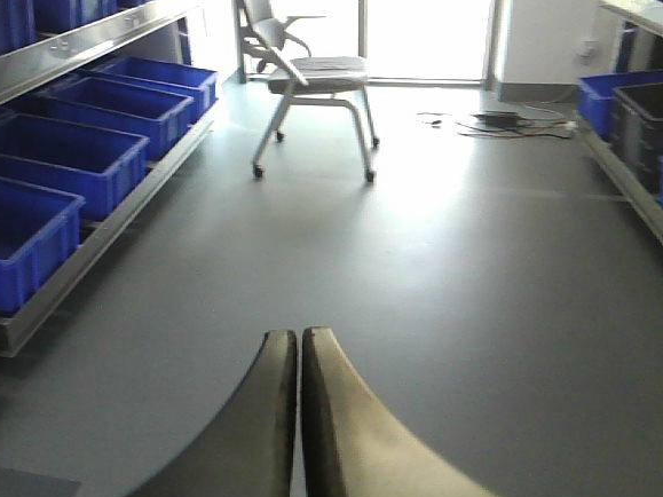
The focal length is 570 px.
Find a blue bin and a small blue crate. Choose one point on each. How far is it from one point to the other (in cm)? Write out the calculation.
Blue bin: at (115, 101), depth: about 238.6 cm
Small blue crate: at (2, 233), depth: about 162.2 cm
Difference across the image: about 54.9 cm
Depth difference = 238.6 - 162.2 = 76.4 cm
Distance = sqrt(difference across the image^2 + depth difference^2) = sqrt(54.9^2 + 76.4^2) = 94.1 cm
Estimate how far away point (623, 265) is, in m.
1.84
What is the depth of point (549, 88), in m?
3.58
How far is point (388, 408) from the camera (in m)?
1.35
